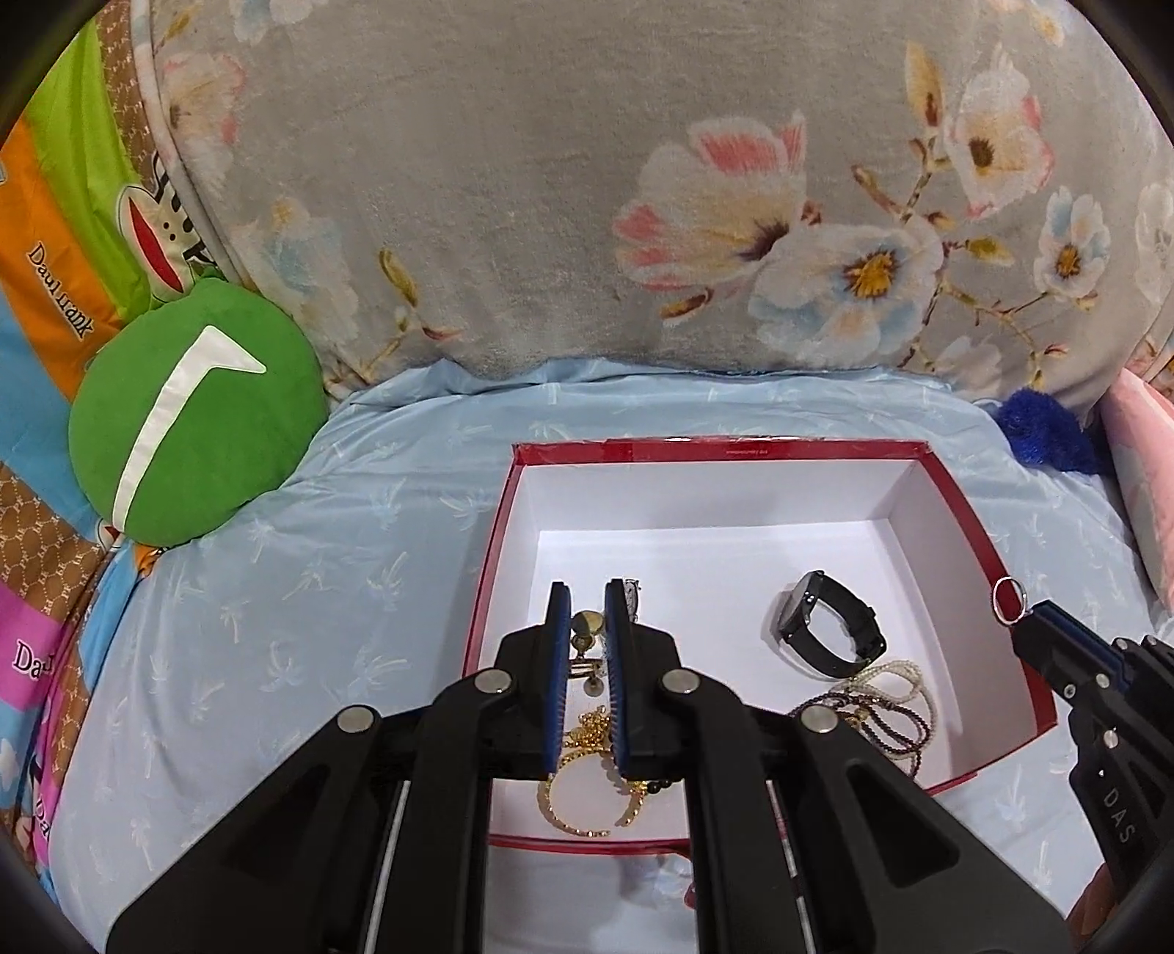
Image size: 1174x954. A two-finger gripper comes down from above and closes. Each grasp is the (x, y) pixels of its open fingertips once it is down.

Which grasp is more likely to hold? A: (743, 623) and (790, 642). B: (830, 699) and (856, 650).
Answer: B

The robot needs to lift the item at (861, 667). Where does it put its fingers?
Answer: [[822, 693], [848, 650]]

